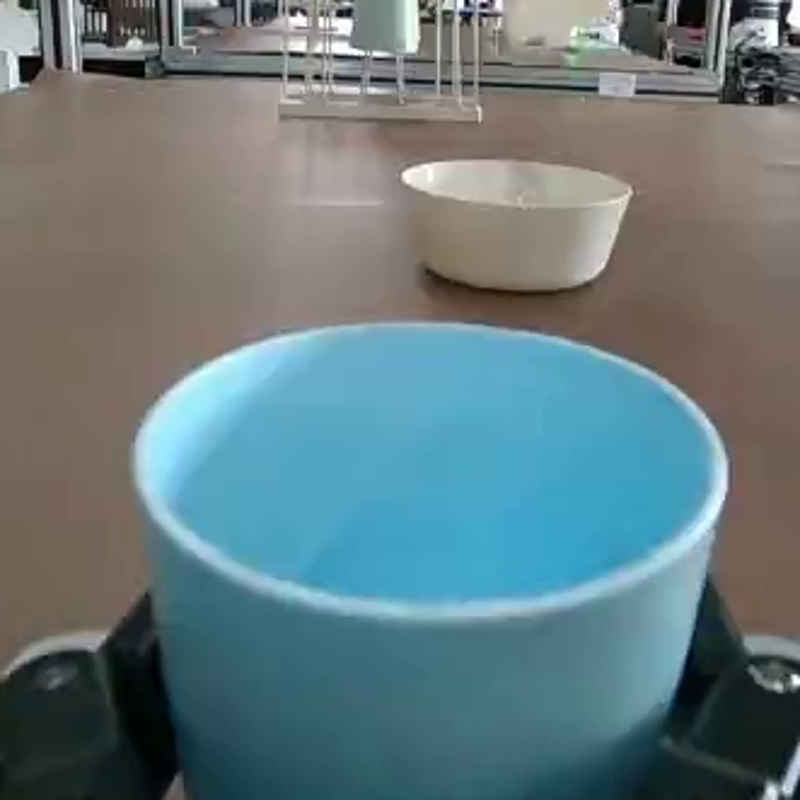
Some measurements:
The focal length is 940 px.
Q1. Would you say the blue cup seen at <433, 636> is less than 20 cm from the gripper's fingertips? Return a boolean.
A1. True

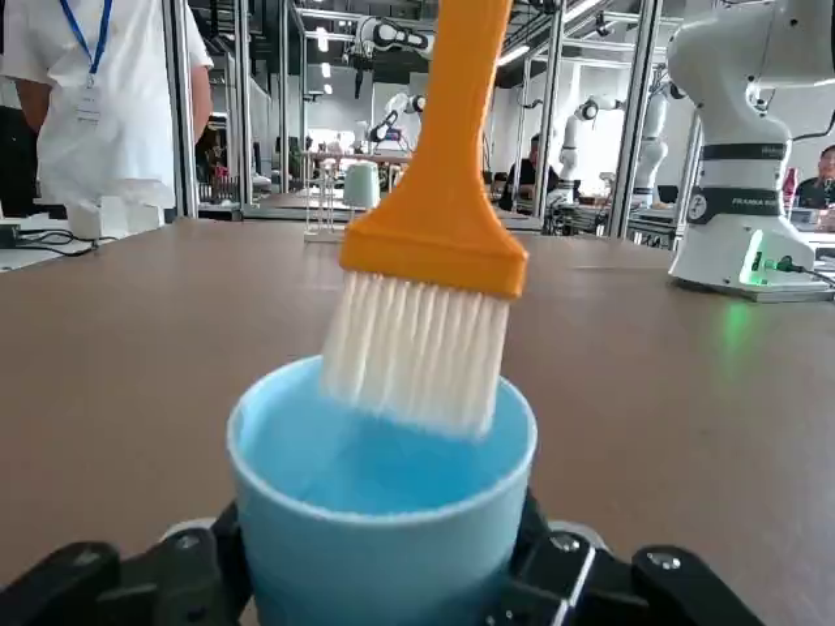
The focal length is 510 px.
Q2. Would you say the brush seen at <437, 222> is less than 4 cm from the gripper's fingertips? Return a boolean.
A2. False

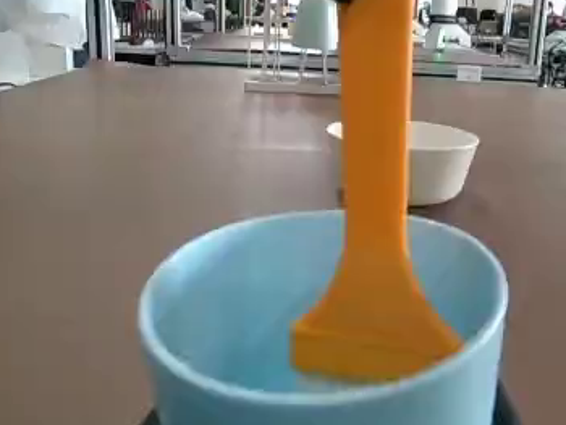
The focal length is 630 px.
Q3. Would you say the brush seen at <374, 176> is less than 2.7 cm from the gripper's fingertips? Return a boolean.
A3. False

